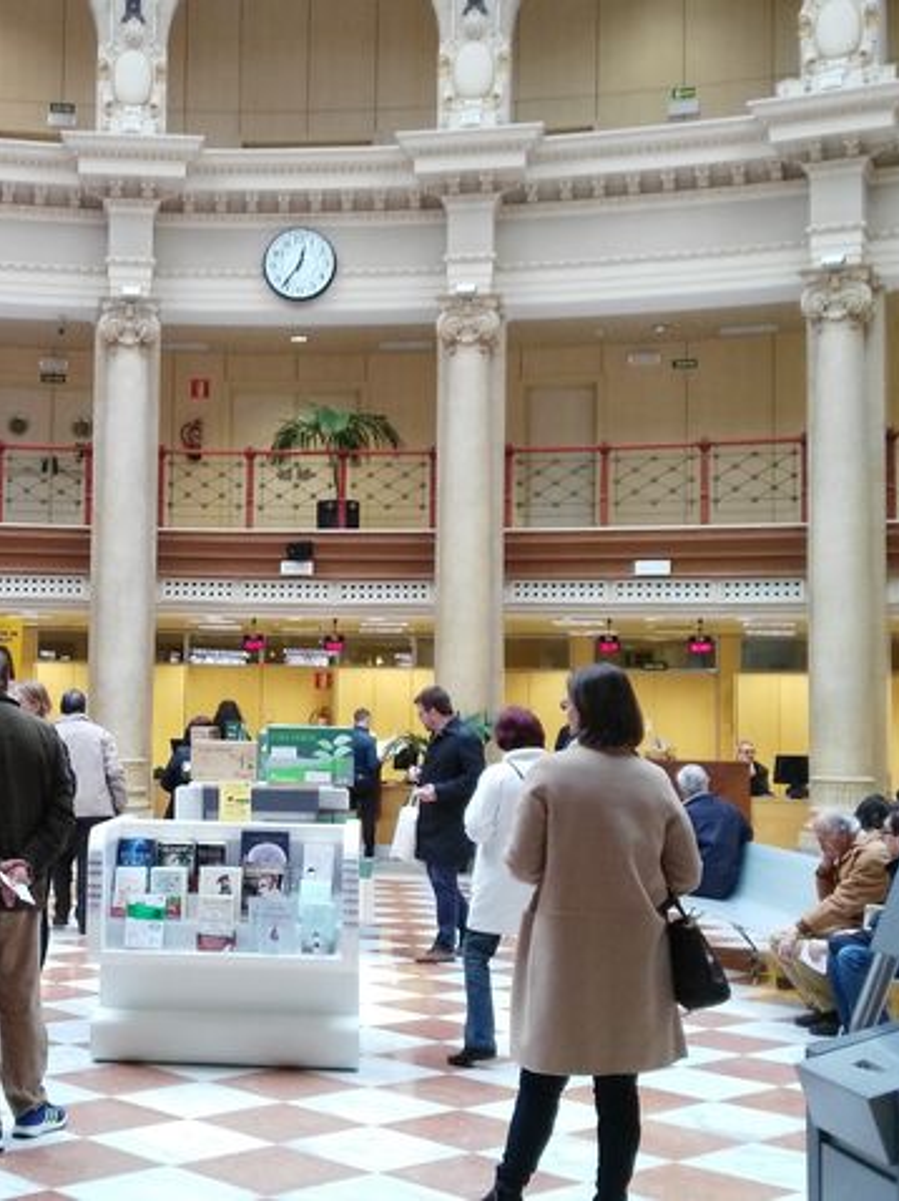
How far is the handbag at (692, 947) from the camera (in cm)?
503.0
